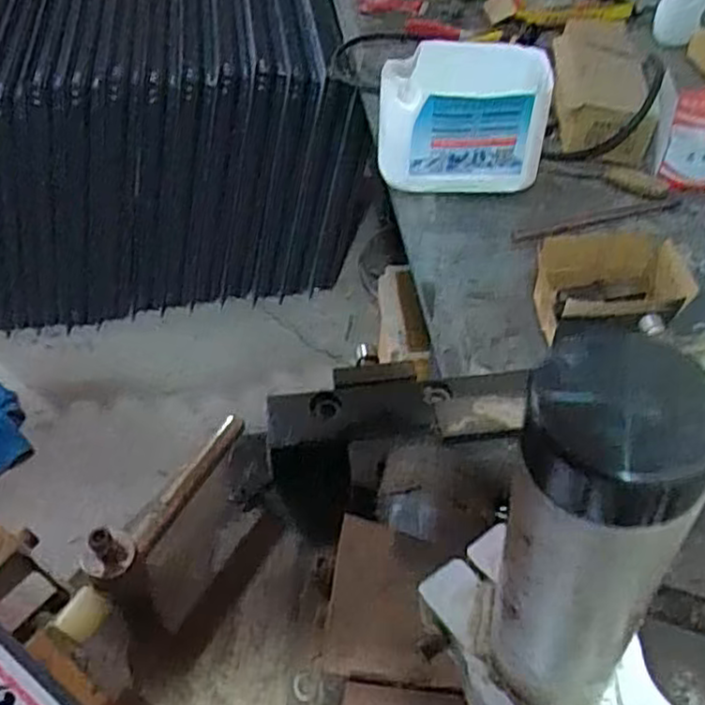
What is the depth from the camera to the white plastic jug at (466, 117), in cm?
92.3
